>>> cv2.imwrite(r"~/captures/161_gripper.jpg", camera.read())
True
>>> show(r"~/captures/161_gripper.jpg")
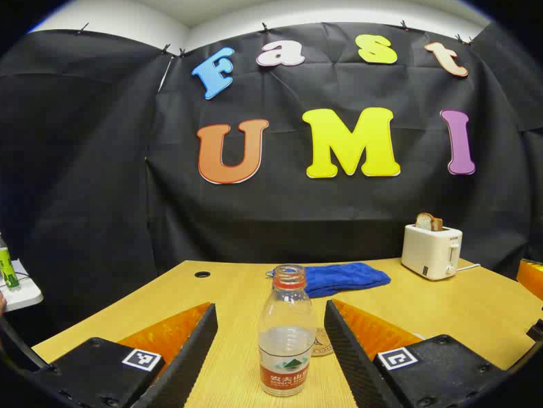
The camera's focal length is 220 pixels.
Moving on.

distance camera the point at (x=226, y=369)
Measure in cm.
roughly 22.2 cm
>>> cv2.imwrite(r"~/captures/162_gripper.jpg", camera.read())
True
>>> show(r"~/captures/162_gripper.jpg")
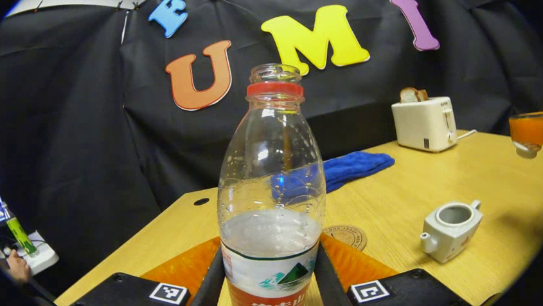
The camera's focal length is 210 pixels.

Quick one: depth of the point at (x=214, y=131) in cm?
roughly 69.3 cm
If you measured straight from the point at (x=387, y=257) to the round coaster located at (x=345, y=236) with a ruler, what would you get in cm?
roughly 7.1 cm
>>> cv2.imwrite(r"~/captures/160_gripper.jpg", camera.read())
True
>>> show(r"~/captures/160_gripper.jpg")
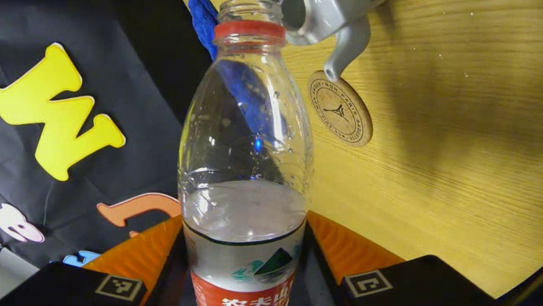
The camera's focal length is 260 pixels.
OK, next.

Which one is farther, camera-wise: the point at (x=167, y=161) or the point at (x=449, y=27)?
the point at (x=167, y=161)
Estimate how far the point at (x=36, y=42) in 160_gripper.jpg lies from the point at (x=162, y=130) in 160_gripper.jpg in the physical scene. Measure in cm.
roughly 43.1 cm
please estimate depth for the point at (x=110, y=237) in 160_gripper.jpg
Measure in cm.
roughly 66.1 cm
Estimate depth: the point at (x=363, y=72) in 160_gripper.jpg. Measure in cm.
roughly 18.7 cm
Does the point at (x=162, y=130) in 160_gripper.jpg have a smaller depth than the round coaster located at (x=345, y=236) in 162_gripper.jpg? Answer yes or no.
no
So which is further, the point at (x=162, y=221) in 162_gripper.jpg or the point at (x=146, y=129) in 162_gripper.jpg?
the point at (x=146, y=129) in 162_gripper.jpg
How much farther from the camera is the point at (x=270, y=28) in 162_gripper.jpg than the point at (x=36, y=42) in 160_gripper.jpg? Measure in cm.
23.4 cm
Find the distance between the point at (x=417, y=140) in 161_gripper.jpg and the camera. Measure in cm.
roughly 64.2 cm
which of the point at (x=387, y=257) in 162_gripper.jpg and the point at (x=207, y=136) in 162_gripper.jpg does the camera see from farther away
the point at (x=207, y=136) in 162_gripper.jpg
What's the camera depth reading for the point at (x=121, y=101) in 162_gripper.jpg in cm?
roughly 68.6 cm
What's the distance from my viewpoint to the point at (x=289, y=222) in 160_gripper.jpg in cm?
roughly 10.7 cm
